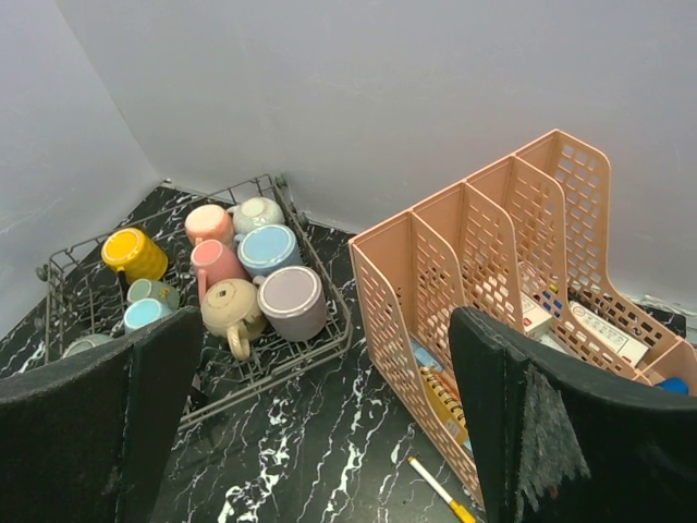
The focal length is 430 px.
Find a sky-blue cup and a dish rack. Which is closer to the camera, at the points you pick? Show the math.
Sky-blue cup: pixel (267, 250), depth ≈ 72.7 cm
Dish rack: pixel (85, 302), depth ≈ 83.0 cm
Compare the depths: 72.7 < 83.0
Answer: sky-blue cup
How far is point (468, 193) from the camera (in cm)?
51.5
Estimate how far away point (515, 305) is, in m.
0.547
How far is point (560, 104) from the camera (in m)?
0.545
